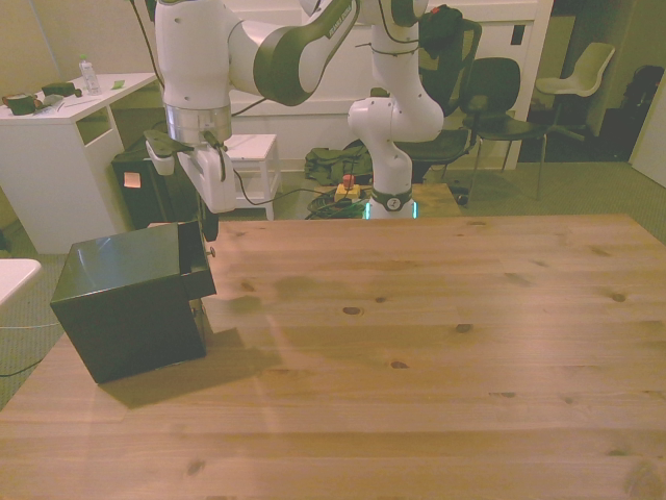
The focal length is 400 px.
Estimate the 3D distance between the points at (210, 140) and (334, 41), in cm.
23.6
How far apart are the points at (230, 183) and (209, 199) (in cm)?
3.4
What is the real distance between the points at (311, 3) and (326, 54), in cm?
14.7
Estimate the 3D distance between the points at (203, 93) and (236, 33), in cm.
9.8
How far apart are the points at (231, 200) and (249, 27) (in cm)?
23.1
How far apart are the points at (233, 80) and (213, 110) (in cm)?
6.5
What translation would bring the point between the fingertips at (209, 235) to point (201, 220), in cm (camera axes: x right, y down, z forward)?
-0.7, -2.4, -2.2
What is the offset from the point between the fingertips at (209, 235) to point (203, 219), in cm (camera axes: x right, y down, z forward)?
0.2, -2.5, -3.9
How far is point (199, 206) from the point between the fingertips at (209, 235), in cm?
5.6
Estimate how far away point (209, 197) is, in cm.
53.2
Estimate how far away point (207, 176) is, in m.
0.520
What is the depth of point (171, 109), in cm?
52.6
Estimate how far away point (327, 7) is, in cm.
57.2
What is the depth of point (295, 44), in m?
0.509
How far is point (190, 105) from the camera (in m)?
0.517
